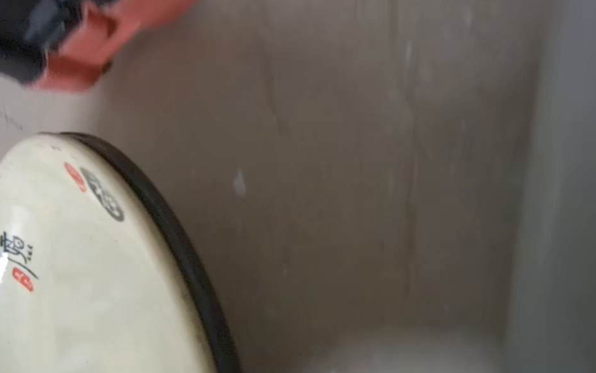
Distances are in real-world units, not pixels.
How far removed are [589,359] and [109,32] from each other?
0.16 metres

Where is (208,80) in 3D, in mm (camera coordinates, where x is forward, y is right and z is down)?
(157, -34, -35)

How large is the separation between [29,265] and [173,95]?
0.270 ft

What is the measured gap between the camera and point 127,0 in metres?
0.14

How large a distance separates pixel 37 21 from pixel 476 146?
0.476 ft

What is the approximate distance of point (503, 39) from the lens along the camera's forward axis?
0.370 ft

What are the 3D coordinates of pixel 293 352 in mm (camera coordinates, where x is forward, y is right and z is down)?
(136, -2, 51)

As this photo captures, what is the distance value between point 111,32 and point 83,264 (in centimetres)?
7.9

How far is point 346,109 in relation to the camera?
0.13 meters

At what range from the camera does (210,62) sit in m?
0.16

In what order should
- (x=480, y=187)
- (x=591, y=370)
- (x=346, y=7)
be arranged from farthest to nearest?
(x=346, y=7) → (x=480, y=187) → (x=591, y=370)

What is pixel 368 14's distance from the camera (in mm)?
130

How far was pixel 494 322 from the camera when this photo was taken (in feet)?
0.36

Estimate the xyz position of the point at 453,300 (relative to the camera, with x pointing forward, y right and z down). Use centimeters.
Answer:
(11.4, 3.9, 2.8)

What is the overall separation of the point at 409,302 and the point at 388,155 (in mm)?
38

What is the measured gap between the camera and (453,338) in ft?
0.37

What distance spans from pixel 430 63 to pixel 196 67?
3.25 inches

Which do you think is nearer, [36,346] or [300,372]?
[300,372]

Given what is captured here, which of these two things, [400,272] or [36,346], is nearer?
[400,272]

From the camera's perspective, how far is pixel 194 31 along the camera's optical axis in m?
0.16

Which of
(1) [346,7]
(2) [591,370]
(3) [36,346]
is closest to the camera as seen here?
(2) [591,370]

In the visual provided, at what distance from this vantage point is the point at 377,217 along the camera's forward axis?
12.5 centimetres

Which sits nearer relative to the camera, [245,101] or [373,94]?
[373,94]
